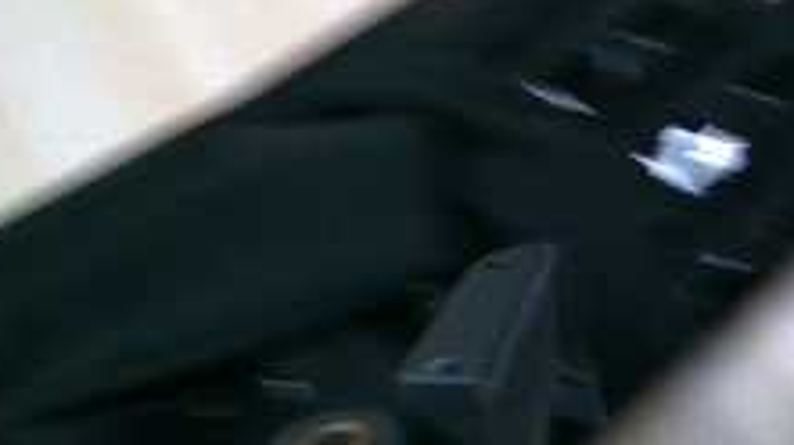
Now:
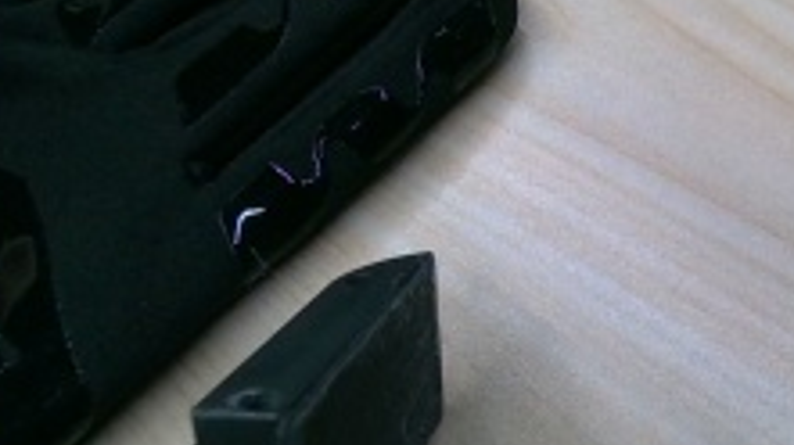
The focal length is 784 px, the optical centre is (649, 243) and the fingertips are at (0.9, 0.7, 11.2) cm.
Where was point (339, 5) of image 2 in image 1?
[762, 102]
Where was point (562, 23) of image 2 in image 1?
out of view
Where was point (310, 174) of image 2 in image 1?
[737, 260]
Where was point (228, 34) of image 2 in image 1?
[669, 117]
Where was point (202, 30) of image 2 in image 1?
[648, 110]
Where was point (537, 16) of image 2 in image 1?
out of view
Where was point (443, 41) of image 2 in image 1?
out of view
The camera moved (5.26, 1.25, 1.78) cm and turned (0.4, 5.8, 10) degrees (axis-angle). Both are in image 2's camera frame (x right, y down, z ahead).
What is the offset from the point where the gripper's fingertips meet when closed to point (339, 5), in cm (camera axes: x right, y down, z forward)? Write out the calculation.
Same point in image 1: (762, 102)
Lens distortion: small
Without the rotation = (762, 102) rotated by (-0.4, -5.8, -10) degrees = (657, 98)
Shift in x = 657 - 339 = 318 px
Pixels from centre = 657 - 649 = 8 px
Depth = (focal length * move right - pixels from centre * move ahead) / shift = (784 * 5.26 - 8 * 1.78) / 318 = (4123.84 - 14.24) / 318 = 4109.6 / 318 = 12.9 cm
Right of the camera = (x - centre x) * depth / focal length = (339 - 649) * 12.9 / 784 = -5.1 cm
Down from the camera = (y - centre y) * depth / focal length = (5 - 243) * 12.9 / 784 = -3.9 cm
Offset = (right, down, depth) - fingertips = (-5.1, -3.9, 12.9) - (0.9, 0.7, 11.2) = (-6.0, -4.6, 1.7) cm
Between the fingers? no
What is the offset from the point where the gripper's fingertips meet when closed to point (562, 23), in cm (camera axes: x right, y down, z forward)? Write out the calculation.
Same point in image 1: out of view, so can't triangulate
Estimated depth ≈ 14.1 cm
Right of the camera = (x - centre x) * depth / focal length = (562 - 649) * 14.1 / 784 = -1.6 cm
Down from the camera = (y - centre y) * depth / focal length = (23 - 243) * 14.1 / 784 = -4.0 cm
Offset = (right, down, depth) - fingertips = (-1.6, -4.0, 14.1) - (0.9, 0.7, 11.2) = (-2.5, -4.7, 2.9) cm
Between the fingers? no
